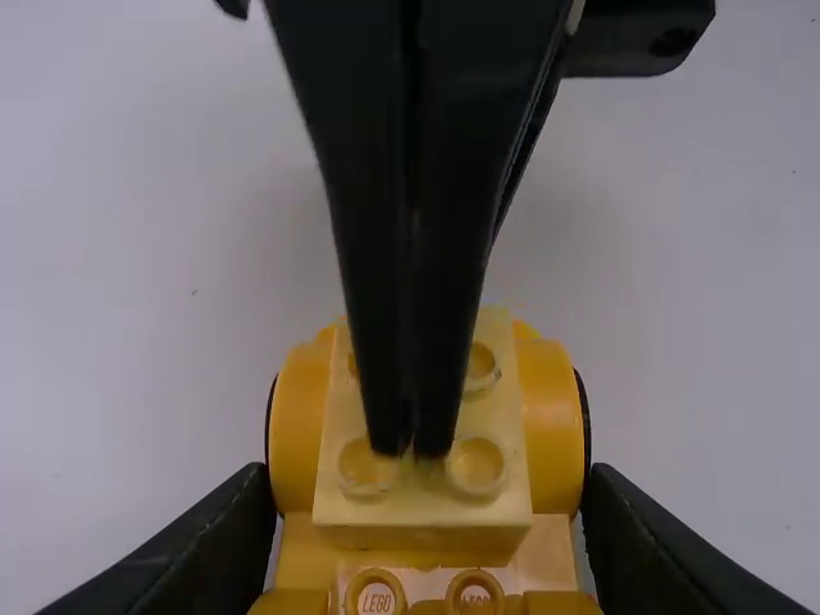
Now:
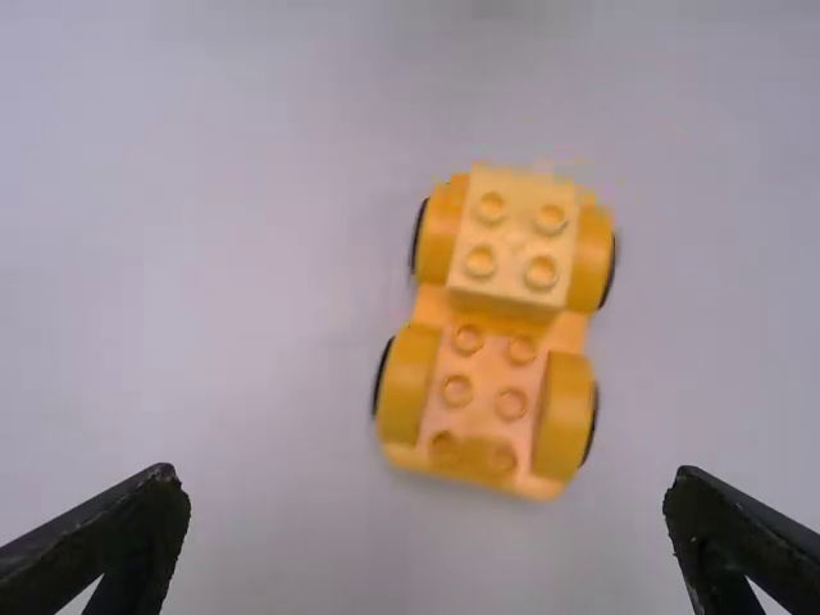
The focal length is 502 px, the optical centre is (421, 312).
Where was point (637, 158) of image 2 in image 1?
[540, 285]
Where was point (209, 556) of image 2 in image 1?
out of view
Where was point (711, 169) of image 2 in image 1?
[633, 282]
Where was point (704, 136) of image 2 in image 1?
[609, 246]
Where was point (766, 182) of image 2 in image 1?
[701, 286]
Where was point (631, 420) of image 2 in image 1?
out of view
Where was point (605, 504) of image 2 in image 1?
out of view
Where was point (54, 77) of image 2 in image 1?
out of view
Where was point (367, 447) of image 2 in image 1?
out of view
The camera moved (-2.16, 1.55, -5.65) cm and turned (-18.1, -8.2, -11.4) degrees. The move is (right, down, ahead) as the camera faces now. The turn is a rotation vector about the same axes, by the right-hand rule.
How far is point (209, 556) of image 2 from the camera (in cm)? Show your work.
Same point in image 1: out of view, so can't triangulate
Depth: about 15.4 cm
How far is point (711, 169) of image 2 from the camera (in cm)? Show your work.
Same point in image 1: (633, 282)
Lens distortion: small
Corrected for the turn = (633, 282) rotated by (18.1, 8.2, 11.4) degrees = (759, 164)
Disparity in x = 759 - 711 = 48 px
Pixels from centre = 759 - 421 = 338 px
Depth = (focal length * move right - pixels from centre * move ahead) / disparity = (502 * (-2.16) - 338 * (-5.65)) / 48 = (-1084.32 - (-1909.7)) / 48 = 825.38 / 48 = 17.2 cm
